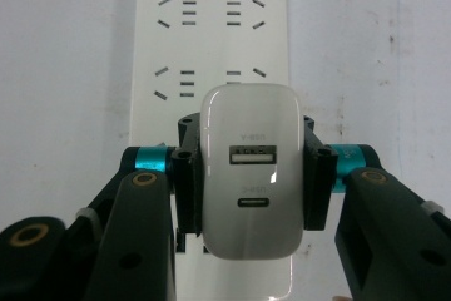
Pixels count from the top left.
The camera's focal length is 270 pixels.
- Rebuilding this photo as paper cutout layers, should the white charger be placed in front of the power strip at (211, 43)?
- yes
- Picture a shutter sliding up over the image from the bottom. Which gets covered first: the white charger or the power strip?
- the white charger
- Assuming identical actual sizes, which would cover more pixels: the power strip or the white charger?
- the white charger
